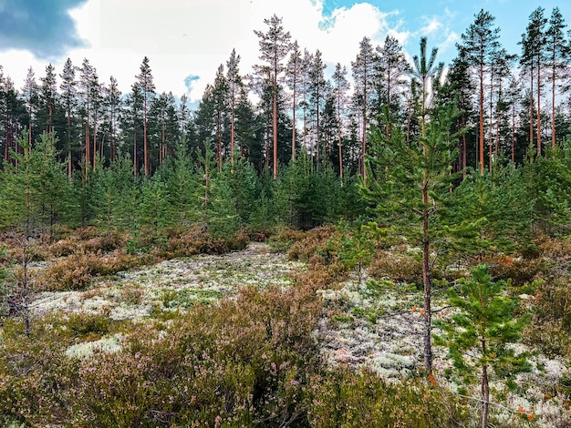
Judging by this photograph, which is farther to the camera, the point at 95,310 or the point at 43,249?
the point at 43,249

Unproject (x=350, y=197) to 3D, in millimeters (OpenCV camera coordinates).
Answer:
(4191, -1084, 19375)

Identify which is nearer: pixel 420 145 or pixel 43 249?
pixel 420 145

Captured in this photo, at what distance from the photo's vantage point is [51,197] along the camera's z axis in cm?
1886

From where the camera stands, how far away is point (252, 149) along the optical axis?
47906 millimetres

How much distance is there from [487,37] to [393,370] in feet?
91.4

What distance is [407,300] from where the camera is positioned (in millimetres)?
8000

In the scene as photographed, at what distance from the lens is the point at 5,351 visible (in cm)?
452

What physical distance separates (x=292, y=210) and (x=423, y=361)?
1542 centimetres

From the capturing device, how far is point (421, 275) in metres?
9.76

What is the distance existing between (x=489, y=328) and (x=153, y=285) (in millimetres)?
9640

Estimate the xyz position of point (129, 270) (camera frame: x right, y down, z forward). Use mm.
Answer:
(-6396, 2307, 12398)

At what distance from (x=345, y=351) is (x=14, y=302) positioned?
6273mm

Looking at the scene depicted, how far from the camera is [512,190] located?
1172 centimetres

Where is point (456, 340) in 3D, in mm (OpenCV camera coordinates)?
(1588, 1173, 2799)

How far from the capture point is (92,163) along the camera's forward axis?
135 ft

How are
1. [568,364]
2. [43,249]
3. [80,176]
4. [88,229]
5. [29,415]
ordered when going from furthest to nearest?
[80,176] → [88,229] → [43,249] → [568,364] → [29,415]

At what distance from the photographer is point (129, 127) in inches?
1740

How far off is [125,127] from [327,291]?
46.7 meters

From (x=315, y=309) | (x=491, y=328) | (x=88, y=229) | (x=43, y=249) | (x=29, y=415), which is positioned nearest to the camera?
(x=491, y=328)

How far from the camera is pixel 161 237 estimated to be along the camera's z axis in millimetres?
15906

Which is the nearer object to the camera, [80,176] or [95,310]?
[95,310]

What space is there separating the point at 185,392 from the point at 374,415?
2.08 m
